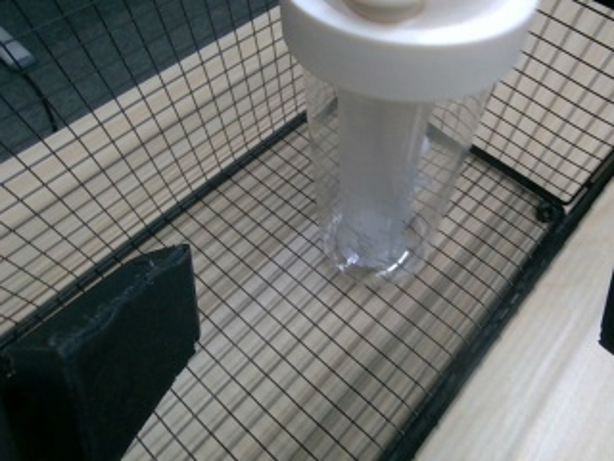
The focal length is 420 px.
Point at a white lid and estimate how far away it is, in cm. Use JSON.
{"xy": [432, 56], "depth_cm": 11.4}
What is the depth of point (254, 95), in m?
0.351
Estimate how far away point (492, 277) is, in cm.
27.7
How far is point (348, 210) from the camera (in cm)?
19.7
